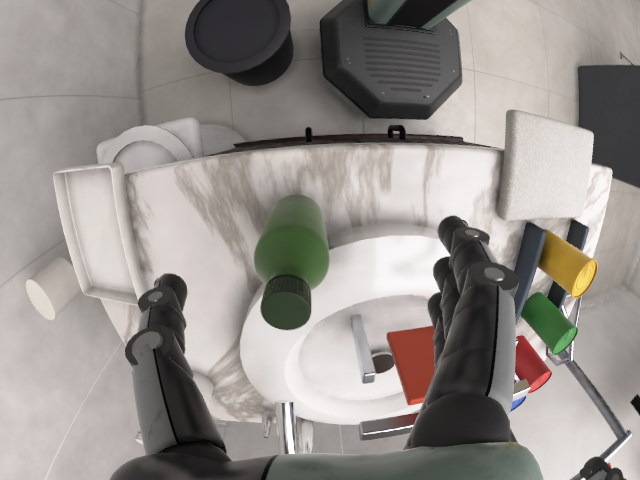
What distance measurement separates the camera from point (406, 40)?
0.688 metres

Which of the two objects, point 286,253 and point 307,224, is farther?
point 307,224

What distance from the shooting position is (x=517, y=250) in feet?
1.212

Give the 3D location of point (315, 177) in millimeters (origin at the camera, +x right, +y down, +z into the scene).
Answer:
(-5, -75, 315)

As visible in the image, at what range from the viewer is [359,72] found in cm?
73.9

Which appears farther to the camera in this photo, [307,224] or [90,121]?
[90,121]

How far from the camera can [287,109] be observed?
100.8 cm

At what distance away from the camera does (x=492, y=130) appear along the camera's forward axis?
41.28 inches

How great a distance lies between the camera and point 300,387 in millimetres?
404

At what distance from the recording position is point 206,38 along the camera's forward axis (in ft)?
1.907

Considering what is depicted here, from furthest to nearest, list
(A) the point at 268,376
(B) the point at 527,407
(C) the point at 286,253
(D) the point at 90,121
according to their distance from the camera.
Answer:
(B) the point at 527,407 > (D) the point at 90,121 > (A) the point at 268,376 > (C) the point at 286,253

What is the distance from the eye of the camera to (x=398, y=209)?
33.5 centimetres

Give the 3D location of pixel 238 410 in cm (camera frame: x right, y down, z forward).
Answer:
(-18.8, 39.3, 51.4)

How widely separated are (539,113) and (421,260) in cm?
145.8

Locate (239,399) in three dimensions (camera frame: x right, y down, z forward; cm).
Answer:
(-17.4, 34.6, 49.4)

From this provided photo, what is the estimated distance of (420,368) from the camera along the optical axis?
0.871 feet

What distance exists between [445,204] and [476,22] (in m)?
1.242

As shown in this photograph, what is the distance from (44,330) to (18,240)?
25.6 cm

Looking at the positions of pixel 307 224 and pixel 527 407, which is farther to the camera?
pixel 527 407

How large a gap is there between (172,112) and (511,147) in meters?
1.225

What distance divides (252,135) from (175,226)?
0.832 meters

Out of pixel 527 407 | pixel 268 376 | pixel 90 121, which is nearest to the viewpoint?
pixel 268 376

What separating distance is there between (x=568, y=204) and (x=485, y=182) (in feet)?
0.611
